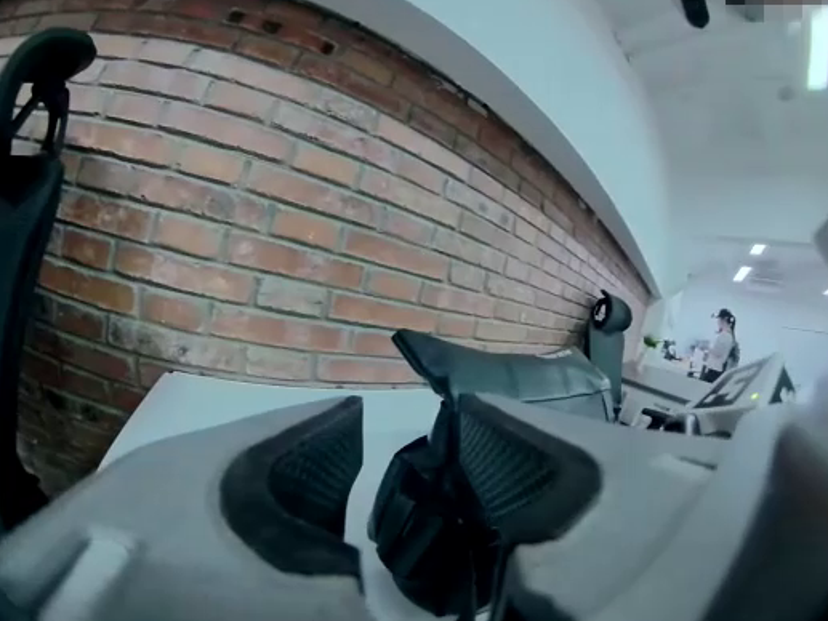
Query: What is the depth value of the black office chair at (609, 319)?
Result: 82.8cm
